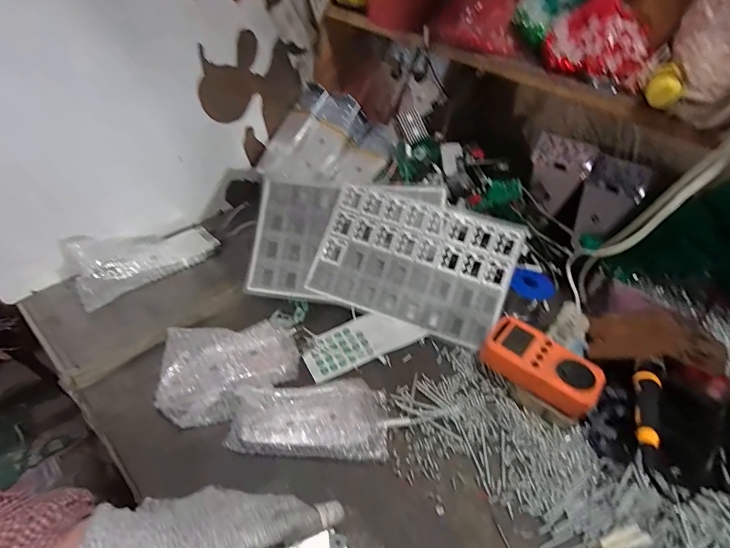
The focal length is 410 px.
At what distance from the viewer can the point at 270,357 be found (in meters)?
0.471

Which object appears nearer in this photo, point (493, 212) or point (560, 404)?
point (560, 404)

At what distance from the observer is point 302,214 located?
582 mm

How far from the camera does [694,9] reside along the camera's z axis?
42.3 centimetres

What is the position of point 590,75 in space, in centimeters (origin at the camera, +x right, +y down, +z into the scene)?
(24.4, -21.5, 44.0)

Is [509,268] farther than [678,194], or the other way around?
[509,268]

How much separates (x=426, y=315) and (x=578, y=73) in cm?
33.2

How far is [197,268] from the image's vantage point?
61.5cm

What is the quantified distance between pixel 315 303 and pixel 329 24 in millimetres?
421

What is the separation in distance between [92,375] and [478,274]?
0.494 meters

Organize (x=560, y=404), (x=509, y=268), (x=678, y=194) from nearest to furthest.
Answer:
(x=678, y=194)
(x=560, y=404)
(x=509, y=268)

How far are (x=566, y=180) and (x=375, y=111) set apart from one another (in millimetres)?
322

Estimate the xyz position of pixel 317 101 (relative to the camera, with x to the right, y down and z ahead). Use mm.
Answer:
(-78, -283, 668)

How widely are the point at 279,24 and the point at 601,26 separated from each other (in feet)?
1.423

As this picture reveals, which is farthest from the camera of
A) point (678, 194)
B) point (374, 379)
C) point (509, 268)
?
point (509, 268)

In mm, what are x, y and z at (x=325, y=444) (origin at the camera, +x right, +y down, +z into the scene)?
(-41, 175, 417)

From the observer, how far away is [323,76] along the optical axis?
27.56 inches

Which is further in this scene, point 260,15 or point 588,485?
point 260,15

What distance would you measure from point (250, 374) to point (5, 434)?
1.168 meters

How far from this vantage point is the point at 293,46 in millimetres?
646

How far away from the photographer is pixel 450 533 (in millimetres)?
384

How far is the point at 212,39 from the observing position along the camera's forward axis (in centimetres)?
54.1

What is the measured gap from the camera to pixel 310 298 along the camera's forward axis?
0.558m
